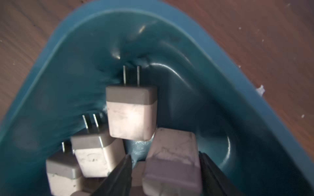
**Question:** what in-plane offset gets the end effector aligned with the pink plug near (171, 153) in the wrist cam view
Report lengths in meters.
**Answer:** 0.004 to the right and 0.018 up

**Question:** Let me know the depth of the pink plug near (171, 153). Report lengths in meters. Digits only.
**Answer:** 0.081

